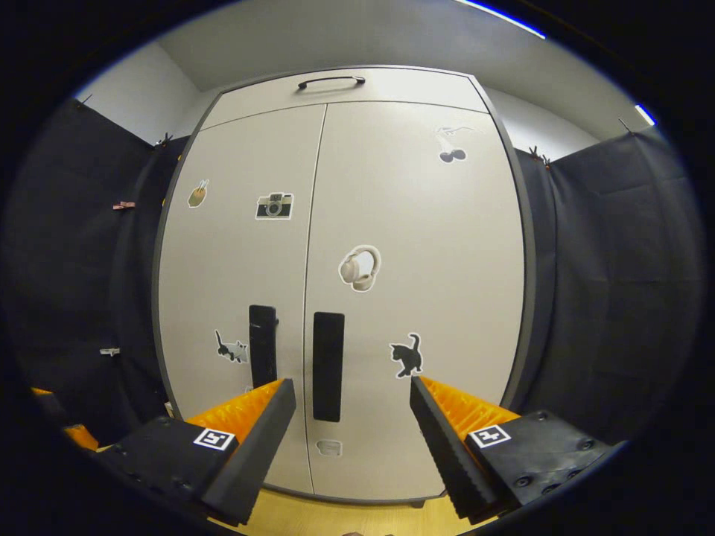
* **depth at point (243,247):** 27.1 centimeters.
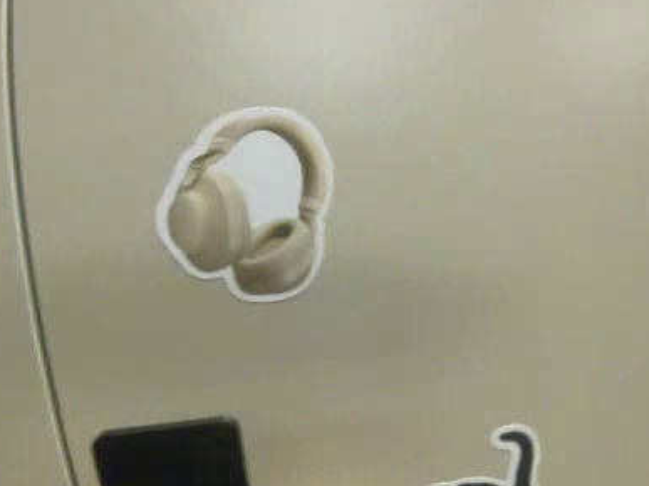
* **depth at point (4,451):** 11.6 centimeters.
